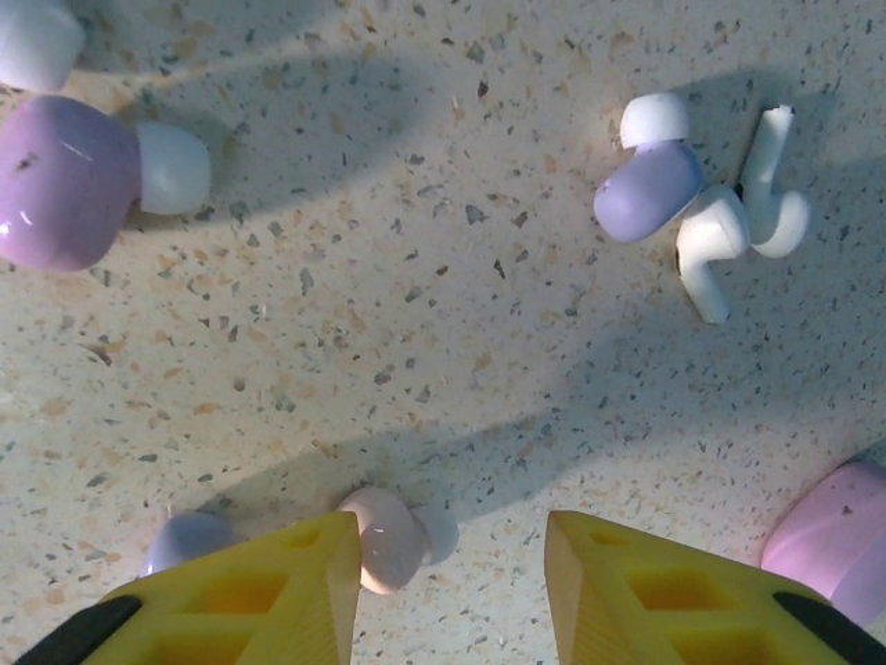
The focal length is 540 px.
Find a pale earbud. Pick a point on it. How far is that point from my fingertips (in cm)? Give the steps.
Where the fingertips would meet: at (453, 539), depth ~ 9.3 cm
Pale earbud: at (780, 218), depth ~ 11.7 cm
Forward = object depth - fingertip depth = 11.7 - 9.3 = 2.4 cm
Right of the fingertips ~ 7.2 cm
Down from the fingertips ~ -6.1 cm
Straight-line distance = sqrt(forward**2 + right**2 + down**2) = sqrt(2.4**2 + 7.2**2 + (-6.1)**2) = 9.7 cm
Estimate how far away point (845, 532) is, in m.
0.162
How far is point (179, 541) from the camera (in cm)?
9.1
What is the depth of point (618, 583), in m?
0.066
